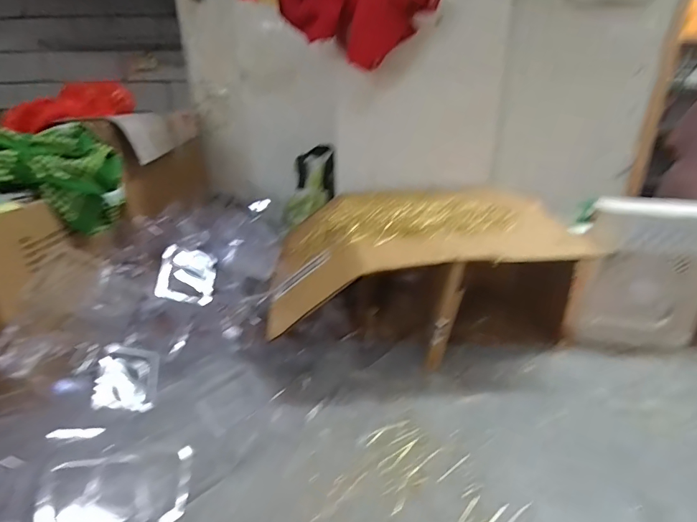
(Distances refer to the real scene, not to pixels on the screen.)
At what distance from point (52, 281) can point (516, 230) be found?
728 mm

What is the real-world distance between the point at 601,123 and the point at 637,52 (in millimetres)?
144

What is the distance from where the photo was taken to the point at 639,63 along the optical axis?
0.884 metres

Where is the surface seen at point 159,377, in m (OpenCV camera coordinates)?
(-0.286, 0.177, 0.604)

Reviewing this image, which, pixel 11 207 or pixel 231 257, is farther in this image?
pixel 231 257

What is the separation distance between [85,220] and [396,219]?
50.7 centimetres

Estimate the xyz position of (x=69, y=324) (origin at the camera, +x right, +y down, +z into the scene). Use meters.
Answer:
(-0.419, 0.095, 0.598)

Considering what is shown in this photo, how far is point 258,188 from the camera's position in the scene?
3.701 ft

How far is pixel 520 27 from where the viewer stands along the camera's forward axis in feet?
2.629

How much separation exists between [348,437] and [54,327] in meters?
0.475

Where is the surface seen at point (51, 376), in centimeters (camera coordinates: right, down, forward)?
(-38.7, 15.1, 51.9)

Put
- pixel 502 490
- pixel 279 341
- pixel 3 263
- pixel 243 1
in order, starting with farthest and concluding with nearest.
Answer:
pixel 243 1 → pixel 279 341 → pixel 3 263 → pixel 502 490

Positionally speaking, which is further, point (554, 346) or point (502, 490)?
point (554, 346)

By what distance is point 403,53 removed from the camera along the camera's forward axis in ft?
2.660

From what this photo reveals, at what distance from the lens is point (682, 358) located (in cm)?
69.8

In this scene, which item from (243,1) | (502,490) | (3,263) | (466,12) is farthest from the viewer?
(243,1)

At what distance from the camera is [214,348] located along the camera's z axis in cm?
66.4

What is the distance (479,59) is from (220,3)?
60.7 centimetres

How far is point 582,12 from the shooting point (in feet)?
2.591

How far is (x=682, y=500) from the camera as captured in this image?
44.5cm

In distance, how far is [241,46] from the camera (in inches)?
36.59

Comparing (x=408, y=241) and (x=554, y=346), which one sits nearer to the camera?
(x=408, y=241)

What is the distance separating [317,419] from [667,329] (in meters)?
0.655
